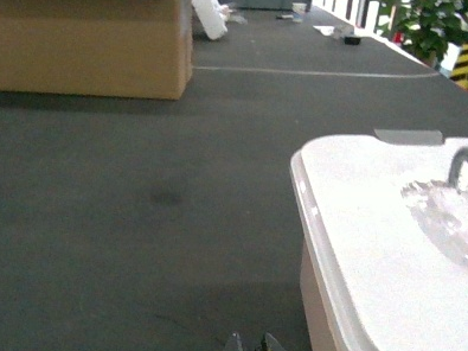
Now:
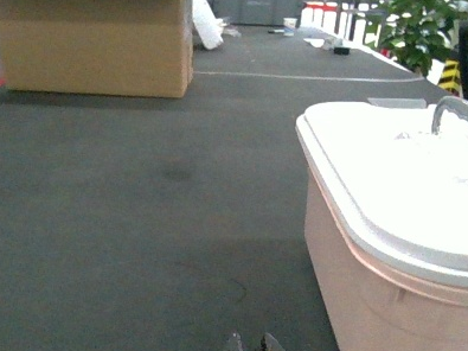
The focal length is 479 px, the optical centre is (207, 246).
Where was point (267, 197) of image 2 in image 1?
[263, 226]
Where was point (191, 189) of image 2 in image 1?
[180, 215]
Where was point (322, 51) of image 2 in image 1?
[332, 41]
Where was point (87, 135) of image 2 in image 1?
[73, 147]
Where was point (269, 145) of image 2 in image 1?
[269, 158]
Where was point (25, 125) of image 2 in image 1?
[9, 134]
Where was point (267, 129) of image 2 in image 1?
[267, 139]
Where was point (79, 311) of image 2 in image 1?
out of view
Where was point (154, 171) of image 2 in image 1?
[142, 192]
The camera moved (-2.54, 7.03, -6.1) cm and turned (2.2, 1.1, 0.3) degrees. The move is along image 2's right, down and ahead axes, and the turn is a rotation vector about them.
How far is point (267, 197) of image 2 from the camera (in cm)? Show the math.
Same point in image 1: (263, 226)
Lens distortion: small
Corrected for the turn = (263, 226) rotated by (-2.2, -1.1, -0.3) degrees = (254, 244)
Disparity in y = 244 − 197 = 47 px
Pixels from centre = 244 − 246 = -2 px
Depth = (focal length × move down − pixels from centre × move ahead) ÷ disparity = (479 × 7.03 − (-2) × (-6.1)) ÷ 47 = (3367.37 − 12.2) ÷ 47 = 3355.17 ÷ 47 = 71.4 cm
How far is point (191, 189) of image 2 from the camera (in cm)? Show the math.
Same point in image 1: (180, 215)
Lens distortion: small
Corrected for the turn = (180, 215) rotated by (-2.2, -1.1, -0.3) degrees = (171, 234)
Disparity in y = 234 − 189 = 45 px
Pixels from centre = 234 − 246 = -12 px
Depth = (focal length × move down − pixels from centre × move ahead) ÷ disparity = (479 × 7.03 − (-12) × (-6.1)) ÷ 45 = (3367.37 − 73.2) ÷ 45 = 3294.17 ÷ 45 = 73.2 cm
